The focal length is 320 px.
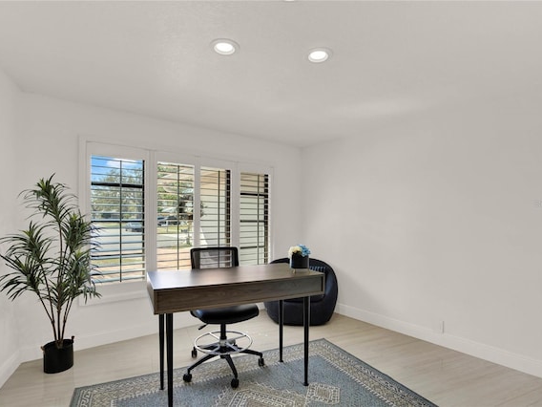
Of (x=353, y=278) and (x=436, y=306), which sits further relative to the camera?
(x=353, y=278)

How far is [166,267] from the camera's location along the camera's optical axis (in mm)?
3686

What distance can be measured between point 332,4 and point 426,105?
1.96 meters

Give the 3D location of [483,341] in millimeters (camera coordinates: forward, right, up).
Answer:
(3072, 2013, -1310)

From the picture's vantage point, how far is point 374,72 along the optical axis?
8.29ft

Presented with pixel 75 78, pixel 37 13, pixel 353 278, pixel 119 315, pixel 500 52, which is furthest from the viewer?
pixel 353 278

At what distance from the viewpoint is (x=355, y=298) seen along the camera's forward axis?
169 inches

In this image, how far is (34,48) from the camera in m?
2.17

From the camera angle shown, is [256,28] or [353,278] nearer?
[256,28]

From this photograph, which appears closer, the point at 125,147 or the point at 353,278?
the point at 125,147

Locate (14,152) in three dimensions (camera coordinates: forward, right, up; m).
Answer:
(2.82, -2.32, 0.46)

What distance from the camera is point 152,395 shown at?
2338 millimetres

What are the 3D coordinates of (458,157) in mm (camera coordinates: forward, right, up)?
(3297, 1911, 472)

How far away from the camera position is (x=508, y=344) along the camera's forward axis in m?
2.92

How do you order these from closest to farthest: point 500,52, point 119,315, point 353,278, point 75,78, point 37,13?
point 37,13, point 500,52, point 75,78, point 119,315, point 353,278

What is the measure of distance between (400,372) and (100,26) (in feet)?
11.2

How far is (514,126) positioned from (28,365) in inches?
191

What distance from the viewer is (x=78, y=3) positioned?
67.1 inches

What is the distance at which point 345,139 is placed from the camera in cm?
449

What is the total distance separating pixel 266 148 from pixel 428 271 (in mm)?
2688

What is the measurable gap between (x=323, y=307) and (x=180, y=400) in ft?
6.93

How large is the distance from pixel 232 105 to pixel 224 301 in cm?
200

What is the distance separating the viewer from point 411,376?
2.68 meters
